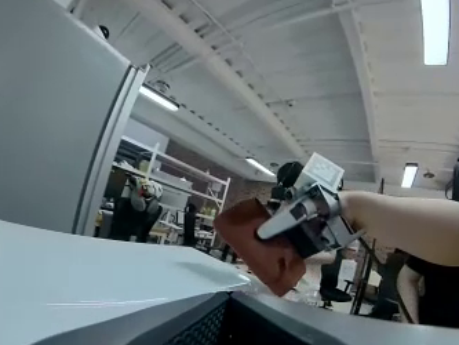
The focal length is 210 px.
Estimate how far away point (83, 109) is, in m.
0.48
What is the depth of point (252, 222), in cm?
31.9
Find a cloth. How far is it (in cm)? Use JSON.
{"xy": [250, 244], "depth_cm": 30.3}
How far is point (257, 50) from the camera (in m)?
2.01
